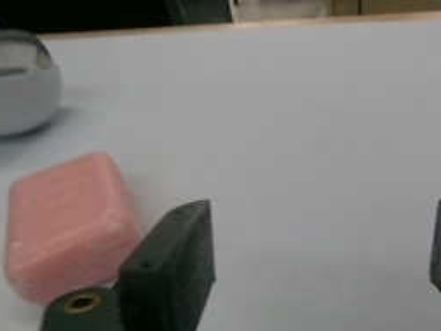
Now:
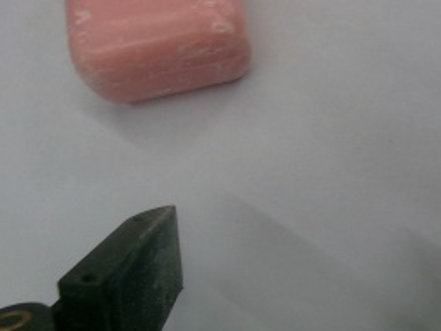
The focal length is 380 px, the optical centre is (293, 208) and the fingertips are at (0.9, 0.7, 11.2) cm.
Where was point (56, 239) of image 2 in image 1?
out of view
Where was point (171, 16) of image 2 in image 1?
[79, 229]
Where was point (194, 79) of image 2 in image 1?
[103, 269]
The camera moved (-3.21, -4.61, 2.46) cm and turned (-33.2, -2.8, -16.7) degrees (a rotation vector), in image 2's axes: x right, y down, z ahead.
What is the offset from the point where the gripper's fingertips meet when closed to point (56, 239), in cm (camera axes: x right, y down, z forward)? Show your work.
Match in image 1: out of view, so can't triangulate
Depth ~ 11.8 cm
Right of the camera = (x - centre x) * depth / focal length = (56 - 293) * 11.8 / 380 = -7.4 cm
Down from the camera = (y - centre y) * depth / focal length = (239 - 208) * 11.8 / 380 = 1.0 cm
From the fingertips = (right, down, depth) - fingertips = (-7.4, 1.0, 11.8) - (0.9, 0.7, 11.2) = (-8.3, 0.3, 0.6) cm
Would the fingertips close on that exact spot? no
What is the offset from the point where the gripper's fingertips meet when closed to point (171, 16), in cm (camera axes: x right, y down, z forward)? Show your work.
Match in image 1: (79, 229)
Lens distortion: small
Without the rotation = (79, 229) rotated by (33.2, 2.8, 16.7) degrees = (102, -83)
Shift in y = -83 - 16 = -99 px
Pixels from centre = -83 - 208 = -291 px
Depth = (focal length * move down - pixels from centre * move ahead) / shift = (380 * (-4.61) - (-291) * 2.46) / (-99) = (-1751.8 - (-715.86)) / (-99) = -1035.94 / (-99) = 10.5 cm
Right of the camera = (x - centre x) * depth / focal length = (171 - 293) * 10.5 / 380 = -3.4 cm
Down from the camera = (y - centre y) * depth / focal length = (16 - 208) * 10.5 / 380 = -5.3 cm
From the fingertips = (right, down, depth) - fingertips = (-3.4, -5.3, 10.5) - (0.9, 0.7, 11.2) = (-4.3, -6.0, -0.7) cm
Would the fingertips close on that exact spot? no
